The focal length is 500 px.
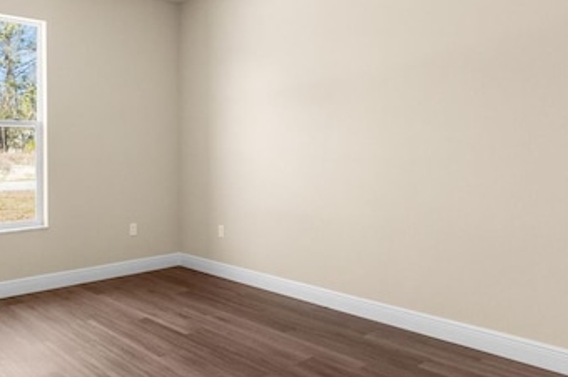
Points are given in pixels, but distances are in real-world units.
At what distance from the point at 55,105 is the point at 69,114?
15cm

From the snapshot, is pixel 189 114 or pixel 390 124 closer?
pixel 390 124

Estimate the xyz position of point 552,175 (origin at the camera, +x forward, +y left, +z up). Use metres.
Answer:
(3.16, -1.47, 0.09)

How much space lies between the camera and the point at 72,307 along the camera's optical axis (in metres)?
3.82

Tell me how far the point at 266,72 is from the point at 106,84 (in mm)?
1612

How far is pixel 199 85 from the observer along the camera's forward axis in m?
5.13

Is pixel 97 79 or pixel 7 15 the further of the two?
pixel 97 79

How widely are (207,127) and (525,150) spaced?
9.51 feet

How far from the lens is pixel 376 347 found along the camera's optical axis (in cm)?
341

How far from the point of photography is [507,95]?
3267mm

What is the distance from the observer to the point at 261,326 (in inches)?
145

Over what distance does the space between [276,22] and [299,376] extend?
2932mm

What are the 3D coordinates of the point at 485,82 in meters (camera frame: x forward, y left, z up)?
(3.34, -1.22, 0.68)

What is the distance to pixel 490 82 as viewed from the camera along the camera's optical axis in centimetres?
332

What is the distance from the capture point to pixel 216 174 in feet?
16.6

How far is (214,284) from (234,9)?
2665 millimetres

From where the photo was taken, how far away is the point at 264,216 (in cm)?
462

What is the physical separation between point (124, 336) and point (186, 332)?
42 centimetres

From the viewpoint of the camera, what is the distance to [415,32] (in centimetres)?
360

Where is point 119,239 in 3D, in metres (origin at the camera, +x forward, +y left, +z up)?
(4.88, 1.68, -0.52)

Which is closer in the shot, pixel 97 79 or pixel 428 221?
pixel 428 221
